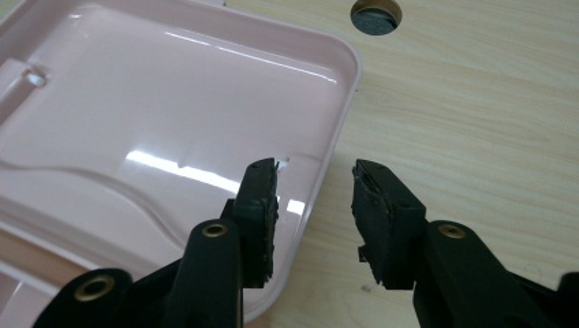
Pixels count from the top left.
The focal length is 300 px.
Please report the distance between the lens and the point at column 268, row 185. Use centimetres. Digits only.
9

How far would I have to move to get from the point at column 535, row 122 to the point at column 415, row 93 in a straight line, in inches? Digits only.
4

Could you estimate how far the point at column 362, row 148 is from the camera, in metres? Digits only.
0.25

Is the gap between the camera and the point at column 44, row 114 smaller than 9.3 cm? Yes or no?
No

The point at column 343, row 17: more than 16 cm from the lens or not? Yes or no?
Yes

